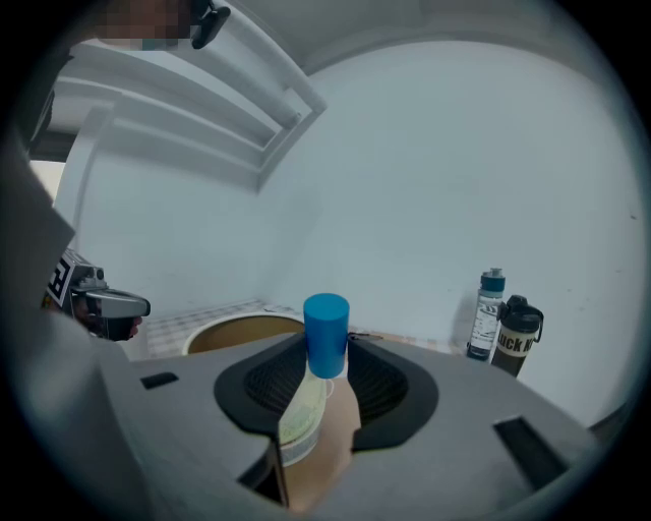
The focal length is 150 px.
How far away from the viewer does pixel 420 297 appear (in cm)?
47.4

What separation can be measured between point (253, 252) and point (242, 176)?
1.628 ft

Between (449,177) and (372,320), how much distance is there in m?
0.599

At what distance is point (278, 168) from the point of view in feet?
2.724

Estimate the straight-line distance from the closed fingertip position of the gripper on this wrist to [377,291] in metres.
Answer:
0.495

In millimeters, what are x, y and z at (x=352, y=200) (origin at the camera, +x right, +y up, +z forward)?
(109, 232, 600)

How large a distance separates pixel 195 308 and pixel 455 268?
3.735 feet

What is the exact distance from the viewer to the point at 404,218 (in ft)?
1.647

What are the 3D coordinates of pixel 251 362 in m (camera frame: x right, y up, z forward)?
(-0.035, -0.050, 0.060)

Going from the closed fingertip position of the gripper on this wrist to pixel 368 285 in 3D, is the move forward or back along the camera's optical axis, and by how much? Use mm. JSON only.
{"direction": "forward", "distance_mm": 463}

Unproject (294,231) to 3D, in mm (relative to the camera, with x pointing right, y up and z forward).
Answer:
(-159, 131, 755)

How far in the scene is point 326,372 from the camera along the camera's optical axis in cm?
10.4

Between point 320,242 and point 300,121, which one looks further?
point 300,121

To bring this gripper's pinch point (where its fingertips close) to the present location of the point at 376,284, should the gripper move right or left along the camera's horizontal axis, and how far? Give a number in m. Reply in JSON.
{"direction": "right", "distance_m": 0.198}

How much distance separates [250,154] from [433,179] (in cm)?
106.7

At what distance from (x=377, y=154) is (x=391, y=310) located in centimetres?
62.3

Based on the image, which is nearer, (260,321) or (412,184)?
(260,321)

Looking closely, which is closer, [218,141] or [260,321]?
[260,321]

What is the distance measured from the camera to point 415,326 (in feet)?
1.571

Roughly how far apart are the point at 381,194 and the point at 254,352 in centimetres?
60.7

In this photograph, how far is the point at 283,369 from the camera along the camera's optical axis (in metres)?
0.076

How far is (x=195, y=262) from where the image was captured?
634 mm

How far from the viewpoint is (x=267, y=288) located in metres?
0.869

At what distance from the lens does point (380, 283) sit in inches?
21.49

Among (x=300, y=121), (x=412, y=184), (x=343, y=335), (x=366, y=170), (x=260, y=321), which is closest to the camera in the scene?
(x=343, y=335)

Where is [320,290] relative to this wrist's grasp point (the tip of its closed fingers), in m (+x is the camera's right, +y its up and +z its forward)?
(-0.016, -0.096, 0.570)

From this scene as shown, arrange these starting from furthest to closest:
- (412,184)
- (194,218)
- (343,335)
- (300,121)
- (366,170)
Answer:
(300,121) → (194,218) → (366,170) → (412,184) → (343,335)
